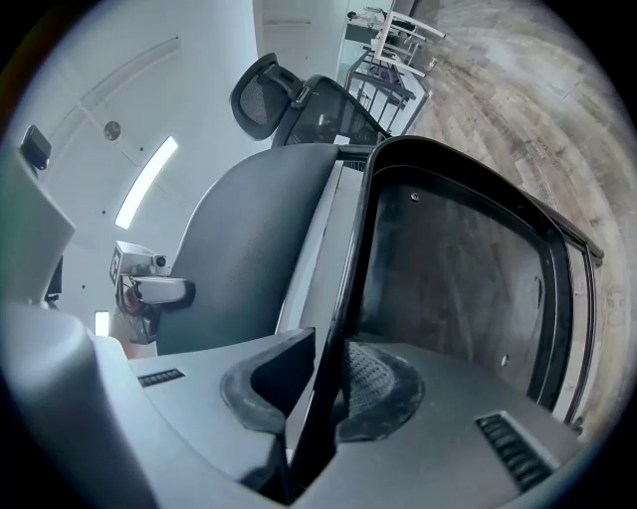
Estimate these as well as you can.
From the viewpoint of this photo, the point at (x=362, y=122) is 49.8 cm away.
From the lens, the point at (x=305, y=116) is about 36.6 cm away.
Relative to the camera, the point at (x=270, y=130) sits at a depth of 36.1 cm.
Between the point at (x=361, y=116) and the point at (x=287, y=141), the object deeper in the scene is the point at (x=361, y=116).
